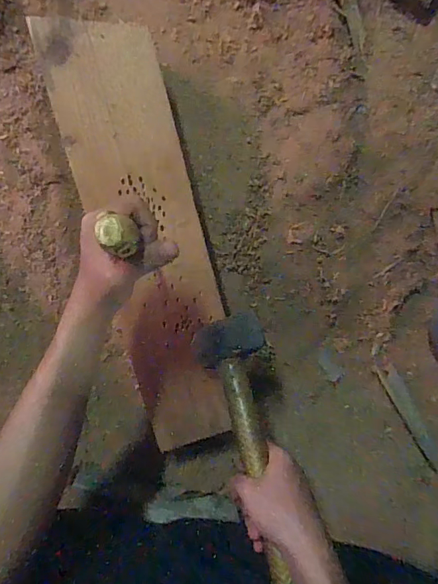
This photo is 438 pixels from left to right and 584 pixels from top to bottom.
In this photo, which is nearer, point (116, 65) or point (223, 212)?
point (116, 65)

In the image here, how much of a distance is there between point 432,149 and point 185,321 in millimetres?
385

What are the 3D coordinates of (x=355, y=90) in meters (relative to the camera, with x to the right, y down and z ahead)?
(0.168, -0.250, 0.541)

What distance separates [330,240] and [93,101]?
0.334 m

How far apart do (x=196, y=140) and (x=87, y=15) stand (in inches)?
8.19

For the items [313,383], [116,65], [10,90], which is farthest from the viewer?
[313,383]

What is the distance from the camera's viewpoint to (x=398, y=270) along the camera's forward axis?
1.978 ft

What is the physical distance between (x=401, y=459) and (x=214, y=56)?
0.602 m

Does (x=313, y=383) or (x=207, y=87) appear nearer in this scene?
(x=207, y=87)

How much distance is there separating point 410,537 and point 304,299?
0.356 metres

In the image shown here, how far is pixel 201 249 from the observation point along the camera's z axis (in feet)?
1.634

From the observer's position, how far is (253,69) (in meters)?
0.549

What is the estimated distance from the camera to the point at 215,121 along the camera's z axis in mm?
547

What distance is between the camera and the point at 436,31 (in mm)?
567

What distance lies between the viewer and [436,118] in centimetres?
56.4

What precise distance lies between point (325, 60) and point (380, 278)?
0.948 ft

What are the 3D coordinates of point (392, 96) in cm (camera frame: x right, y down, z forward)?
(21.7, -24.7, 55.2)

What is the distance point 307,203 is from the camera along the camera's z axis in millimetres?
555

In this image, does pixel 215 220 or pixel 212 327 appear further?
pixel 215 220

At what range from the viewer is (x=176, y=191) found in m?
0.488

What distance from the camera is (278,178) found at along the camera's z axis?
0.548 meters

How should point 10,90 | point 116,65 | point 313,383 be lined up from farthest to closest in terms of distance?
point 313,383 > point 10,90 > point 116,65

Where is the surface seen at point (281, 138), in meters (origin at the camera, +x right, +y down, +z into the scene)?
(0.078, -0.193, 0.543)
